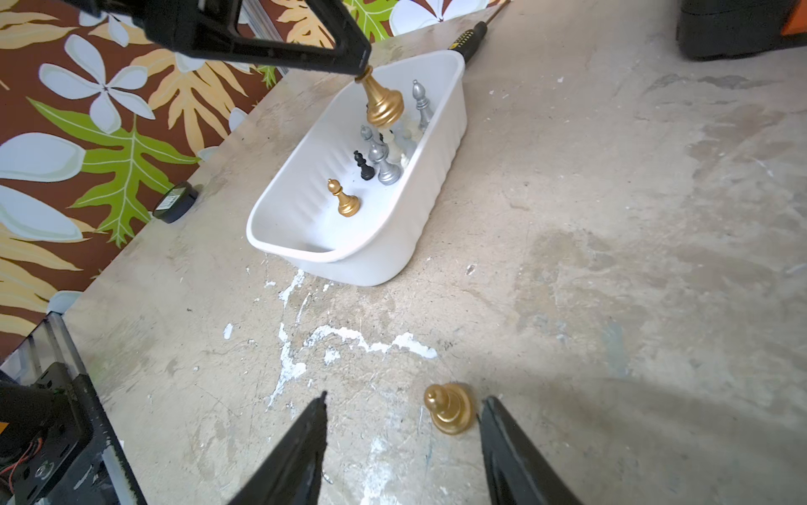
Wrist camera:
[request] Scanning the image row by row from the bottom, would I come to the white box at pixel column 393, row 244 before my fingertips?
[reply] No.
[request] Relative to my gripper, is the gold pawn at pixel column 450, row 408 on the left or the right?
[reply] Right, that's it.
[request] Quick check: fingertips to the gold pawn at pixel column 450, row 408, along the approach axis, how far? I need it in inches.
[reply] Around 1.7 in to go.
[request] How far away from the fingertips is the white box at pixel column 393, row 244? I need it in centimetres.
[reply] The fingertips are 13.3 cm from the white box at pixel column 393, row 244.
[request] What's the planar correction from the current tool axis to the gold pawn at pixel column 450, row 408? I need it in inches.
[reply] The alignment correction needed for the gold pawn at pixel column 450, row 408 in the gripper frame is 1.0 in right and 2.2 in down.
